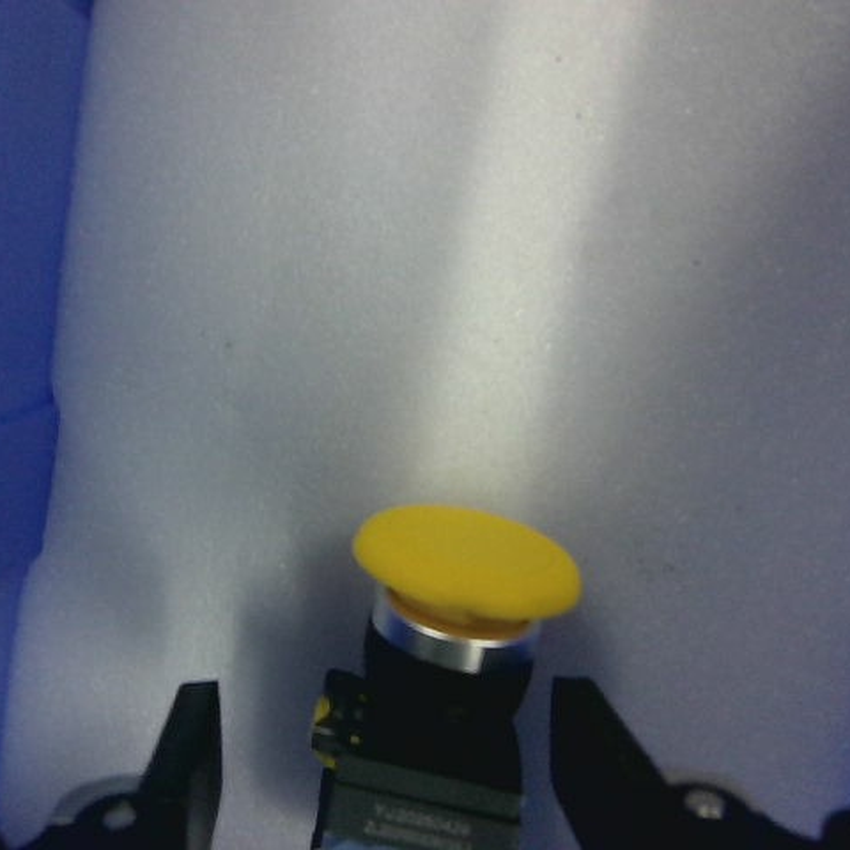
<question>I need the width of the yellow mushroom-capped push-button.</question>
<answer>0.042 m</answer>
